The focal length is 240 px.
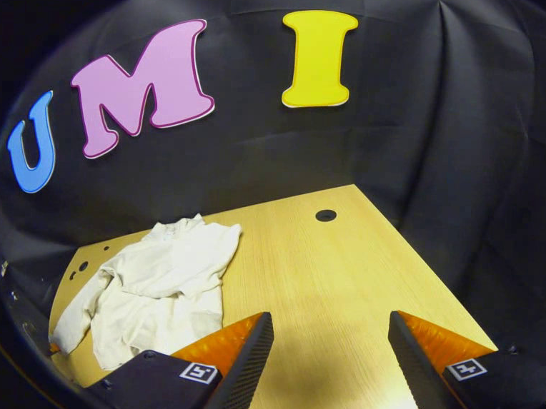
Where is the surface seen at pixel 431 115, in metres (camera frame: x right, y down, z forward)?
(0.476, -0.335, 0.546)

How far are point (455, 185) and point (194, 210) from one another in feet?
2.643

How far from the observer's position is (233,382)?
0.217 feet

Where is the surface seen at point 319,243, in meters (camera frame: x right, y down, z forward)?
(0.106, 0.100, 0.509)

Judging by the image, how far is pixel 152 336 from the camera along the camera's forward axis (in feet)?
1.064

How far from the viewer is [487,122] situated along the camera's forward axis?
36.6 cm

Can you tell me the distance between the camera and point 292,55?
1.488 ft

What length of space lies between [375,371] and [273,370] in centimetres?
15.2

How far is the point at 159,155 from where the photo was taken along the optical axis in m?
0.556

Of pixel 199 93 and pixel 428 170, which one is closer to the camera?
pixel 199 93

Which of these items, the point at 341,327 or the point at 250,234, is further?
the point at 250,234

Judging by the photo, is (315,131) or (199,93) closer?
(199,93)

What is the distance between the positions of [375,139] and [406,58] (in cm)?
32.0

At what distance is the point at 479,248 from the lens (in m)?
0.459

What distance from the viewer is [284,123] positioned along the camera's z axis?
1.860 ft

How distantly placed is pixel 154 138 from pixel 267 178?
0.349 meters

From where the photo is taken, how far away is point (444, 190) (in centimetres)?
56.3
